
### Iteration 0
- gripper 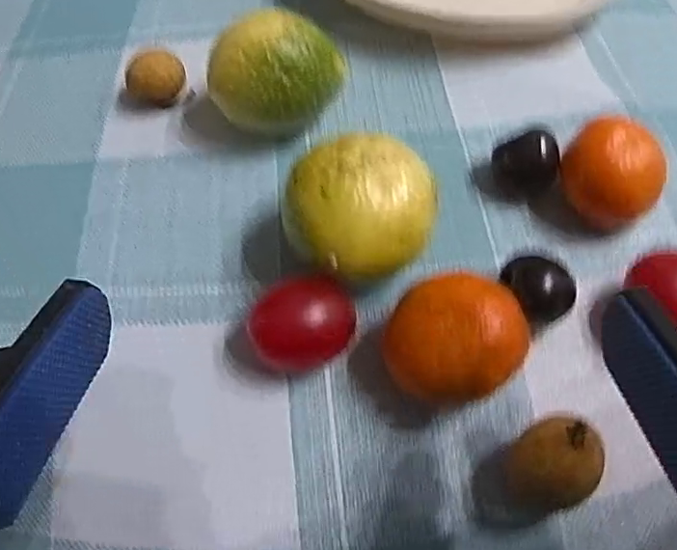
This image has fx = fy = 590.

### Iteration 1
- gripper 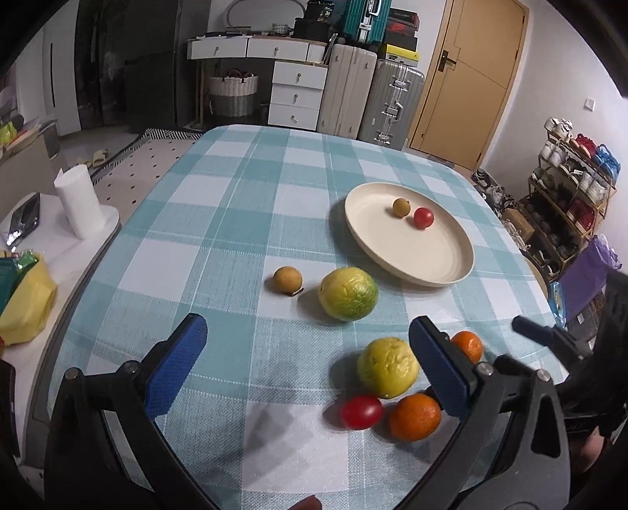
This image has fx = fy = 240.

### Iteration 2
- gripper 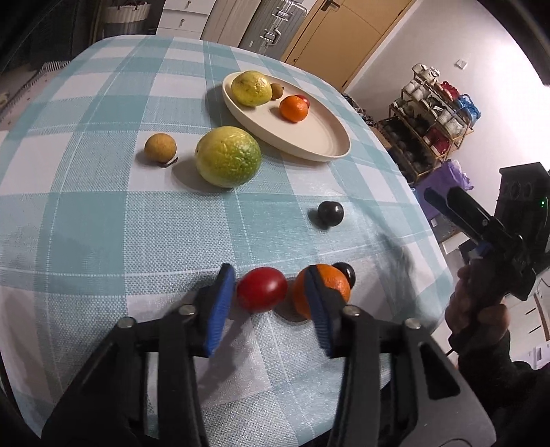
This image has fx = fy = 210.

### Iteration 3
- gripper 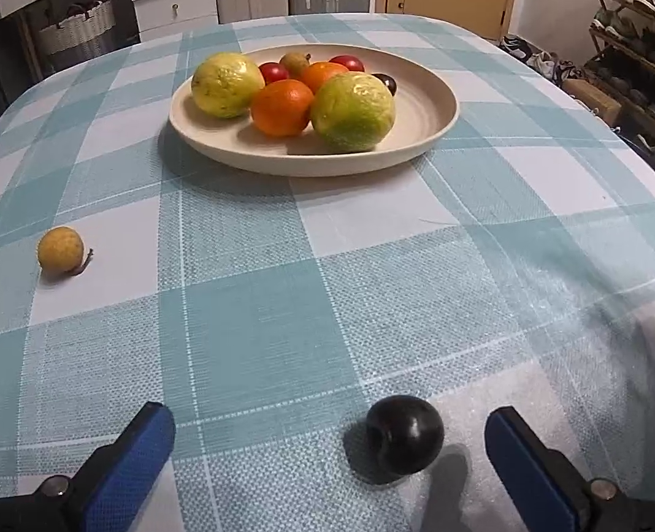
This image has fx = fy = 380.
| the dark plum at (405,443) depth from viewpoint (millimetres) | 119 |
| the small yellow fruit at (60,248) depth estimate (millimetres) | 181 |
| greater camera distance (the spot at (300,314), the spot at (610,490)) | spot at (300,314) |
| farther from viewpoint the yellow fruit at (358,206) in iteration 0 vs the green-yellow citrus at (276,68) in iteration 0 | green-yellow citrus |
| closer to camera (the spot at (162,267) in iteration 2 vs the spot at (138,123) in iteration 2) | spot at (162,267) in iteration 2 |
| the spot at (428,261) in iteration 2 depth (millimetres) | 335 |
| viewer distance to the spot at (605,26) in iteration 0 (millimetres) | 315 |
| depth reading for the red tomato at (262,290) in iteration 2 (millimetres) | 135 |
